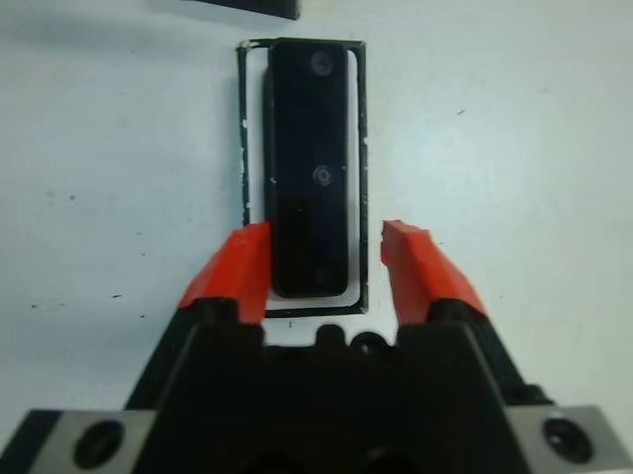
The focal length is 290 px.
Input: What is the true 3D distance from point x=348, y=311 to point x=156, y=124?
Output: 11.5 cm
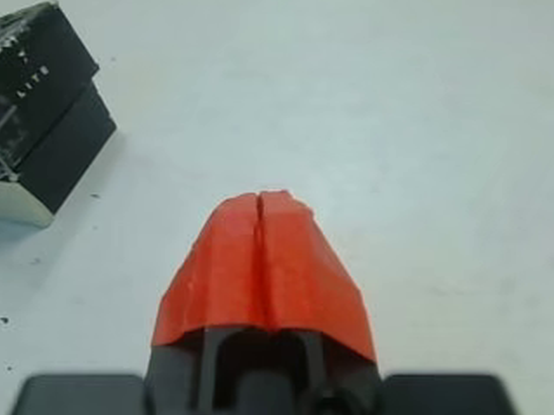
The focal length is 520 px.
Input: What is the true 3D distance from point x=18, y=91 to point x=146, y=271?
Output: 6.8 cm
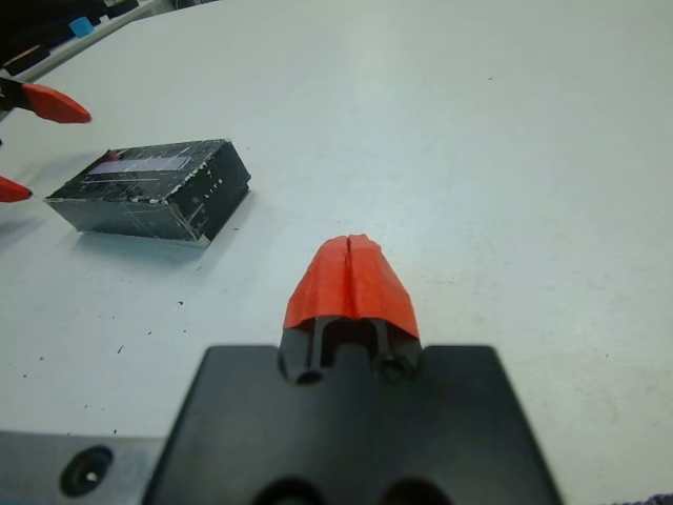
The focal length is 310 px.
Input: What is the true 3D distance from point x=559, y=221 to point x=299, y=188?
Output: 13.0 cm
